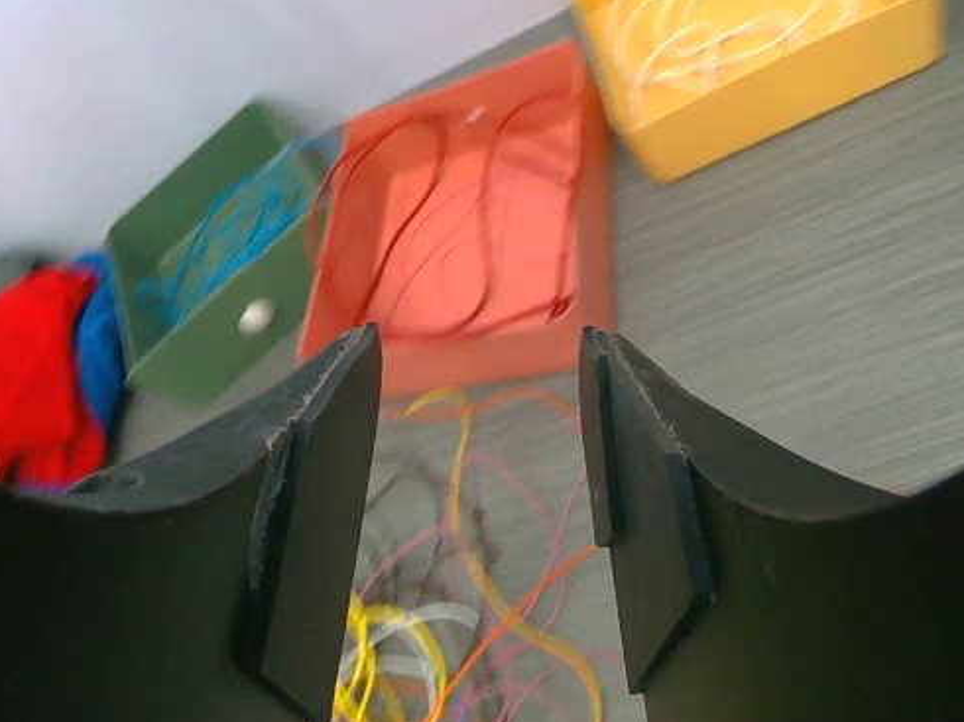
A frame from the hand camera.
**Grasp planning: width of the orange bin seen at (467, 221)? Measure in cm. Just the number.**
19.1

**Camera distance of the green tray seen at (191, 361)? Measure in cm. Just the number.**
53.6

